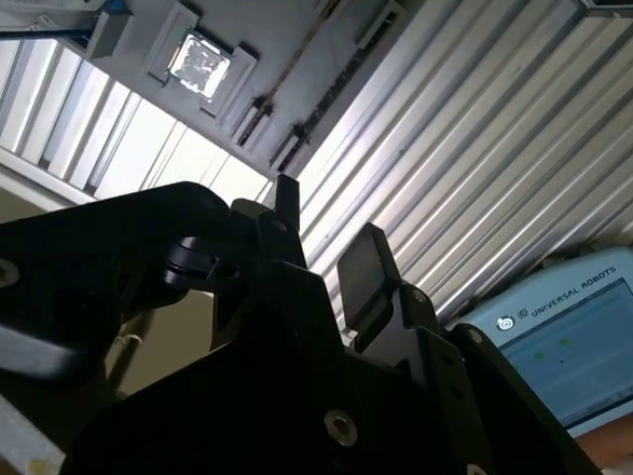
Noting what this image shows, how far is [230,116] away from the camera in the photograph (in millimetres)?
320

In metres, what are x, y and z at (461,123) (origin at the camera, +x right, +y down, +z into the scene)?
(0.116, -0.091, 0.342)

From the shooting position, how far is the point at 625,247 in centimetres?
37.2

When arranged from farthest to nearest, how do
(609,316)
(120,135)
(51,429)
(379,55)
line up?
(609,316) → (120,135) → (379,55) → (51,429)

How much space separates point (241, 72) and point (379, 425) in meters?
0.281

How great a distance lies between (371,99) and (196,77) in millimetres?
131

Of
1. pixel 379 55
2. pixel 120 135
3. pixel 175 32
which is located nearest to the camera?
pixel 175 32

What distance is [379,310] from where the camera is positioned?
12.2 cm

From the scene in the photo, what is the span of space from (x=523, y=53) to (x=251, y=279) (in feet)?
1.028

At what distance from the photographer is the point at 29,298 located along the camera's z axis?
0.208 feet

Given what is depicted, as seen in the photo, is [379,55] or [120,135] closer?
[379,55]

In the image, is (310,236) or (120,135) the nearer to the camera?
(120,135)

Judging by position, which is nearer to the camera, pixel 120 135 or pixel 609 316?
pixel 120 135

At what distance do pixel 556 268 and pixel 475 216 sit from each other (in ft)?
0.281

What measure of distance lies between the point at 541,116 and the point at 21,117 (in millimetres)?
413

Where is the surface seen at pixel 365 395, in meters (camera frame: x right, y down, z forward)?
(0.009, 0.029, 0.079)

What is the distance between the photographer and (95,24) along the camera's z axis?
0.273 metres

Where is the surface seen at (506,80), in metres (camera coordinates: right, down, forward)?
(0.146, -0.121, 0.327)

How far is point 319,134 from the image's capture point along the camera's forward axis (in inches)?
13.21

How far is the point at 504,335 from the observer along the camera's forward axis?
0.407m

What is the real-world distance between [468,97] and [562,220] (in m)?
0.151

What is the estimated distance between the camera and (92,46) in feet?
0.867

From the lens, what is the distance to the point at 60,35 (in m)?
0.247
